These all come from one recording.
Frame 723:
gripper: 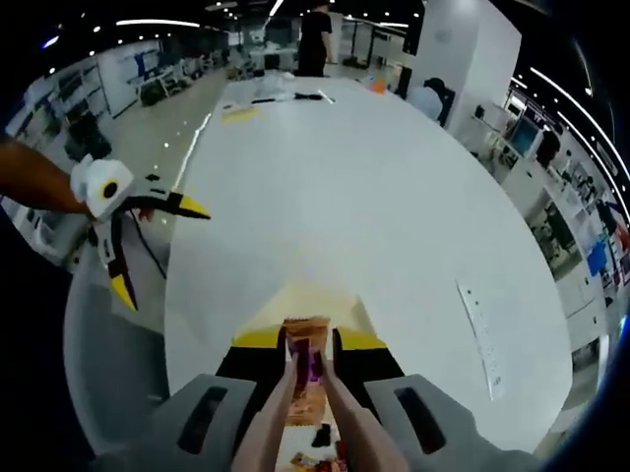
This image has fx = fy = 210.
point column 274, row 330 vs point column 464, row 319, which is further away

Point column 464, row 319, by depth.

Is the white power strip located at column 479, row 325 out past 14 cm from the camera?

Yes

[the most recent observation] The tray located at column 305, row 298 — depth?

Its depth is about 32.2 cm.

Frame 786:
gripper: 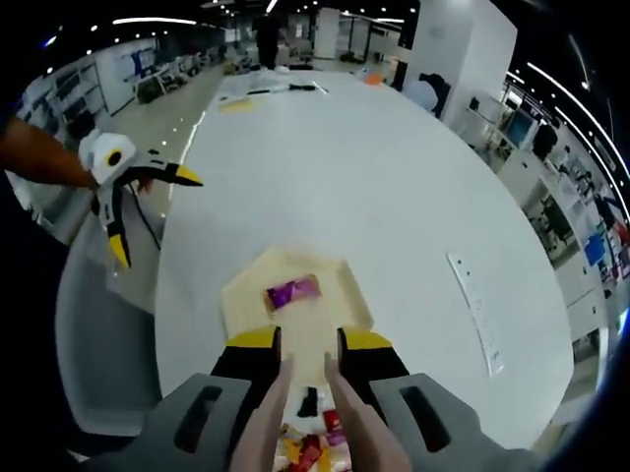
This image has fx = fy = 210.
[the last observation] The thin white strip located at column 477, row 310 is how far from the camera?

That's 30.8 cm.

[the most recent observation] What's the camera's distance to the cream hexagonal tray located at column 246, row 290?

Its depth is about 30.4 cm.

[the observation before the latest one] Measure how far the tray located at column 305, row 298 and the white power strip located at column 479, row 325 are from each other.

My estimate is 37.6 cm.

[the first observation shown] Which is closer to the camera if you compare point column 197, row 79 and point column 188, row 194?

Pretty sure it's point column 188, row 194.

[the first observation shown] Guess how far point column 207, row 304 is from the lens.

Somewhere near 31.3 cm.

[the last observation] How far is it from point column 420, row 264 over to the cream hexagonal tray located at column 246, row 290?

Just about 31.9 cm.

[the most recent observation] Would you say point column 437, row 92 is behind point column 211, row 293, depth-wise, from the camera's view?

Yes

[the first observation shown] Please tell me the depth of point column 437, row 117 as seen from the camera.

About 191.6 cm from the camera.

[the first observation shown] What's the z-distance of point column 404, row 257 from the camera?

39.4 cm, roughly.

